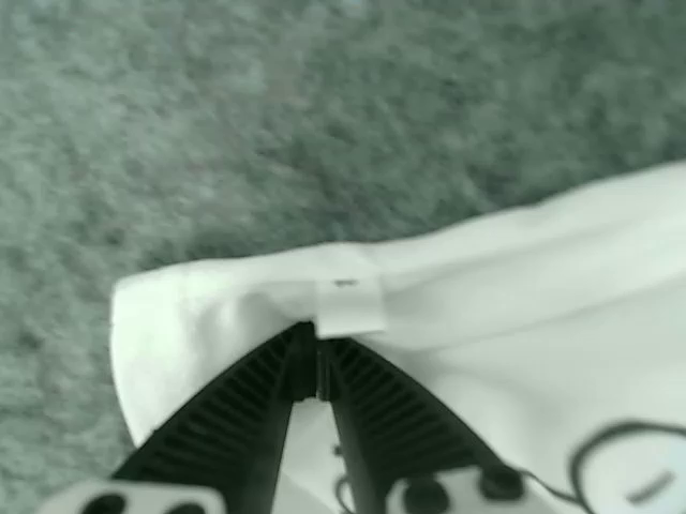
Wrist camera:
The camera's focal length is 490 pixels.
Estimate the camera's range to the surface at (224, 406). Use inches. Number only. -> 3.9
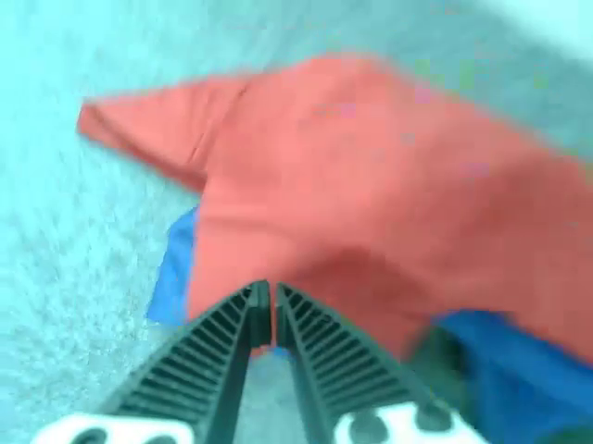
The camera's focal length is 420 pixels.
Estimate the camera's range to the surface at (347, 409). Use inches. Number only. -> 3.2
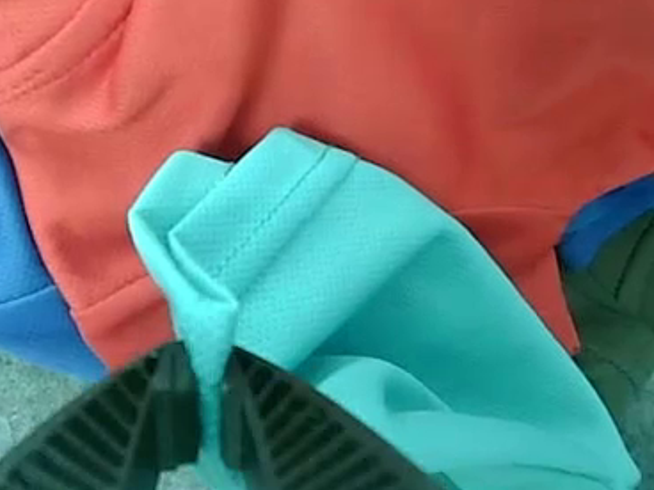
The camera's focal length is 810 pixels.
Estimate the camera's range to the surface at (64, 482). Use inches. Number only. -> 3.7
